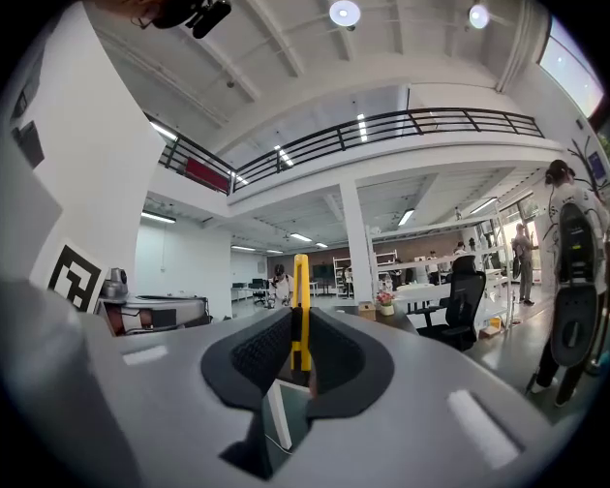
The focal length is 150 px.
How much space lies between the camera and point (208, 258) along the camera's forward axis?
3.27 m

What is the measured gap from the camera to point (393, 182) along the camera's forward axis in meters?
2.14

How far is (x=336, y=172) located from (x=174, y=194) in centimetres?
248.8

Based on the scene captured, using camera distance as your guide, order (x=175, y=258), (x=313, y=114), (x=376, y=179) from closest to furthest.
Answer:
(x=376, y=179) → (x=175, y=258) → (x=313, y=114)

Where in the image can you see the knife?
(301, 312)

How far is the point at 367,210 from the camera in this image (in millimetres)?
3285

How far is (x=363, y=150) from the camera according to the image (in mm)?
1616

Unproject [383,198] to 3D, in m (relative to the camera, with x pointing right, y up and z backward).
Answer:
(1.617, 0.933, -2.694)

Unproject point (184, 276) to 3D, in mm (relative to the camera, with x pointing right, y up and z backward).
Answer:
(-2640, -732, -2630)

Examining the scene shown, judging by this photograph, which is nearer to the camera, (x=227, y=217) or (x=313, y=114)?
(x=227, y=217)

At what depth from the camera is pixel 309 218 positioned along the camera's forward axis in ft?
11.62

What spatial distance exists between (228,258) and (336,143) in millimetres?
3808

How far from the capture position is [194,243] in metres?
2.95

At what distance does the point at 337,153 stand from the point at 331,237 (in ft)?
12.42

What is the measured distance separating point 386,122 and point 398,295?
2.70 m

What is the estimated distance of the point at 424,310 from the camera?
3.924 feet

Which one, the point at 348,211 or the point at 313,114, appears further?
the point at 313,114

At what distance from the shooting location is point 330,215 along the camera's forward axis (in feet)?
11.19
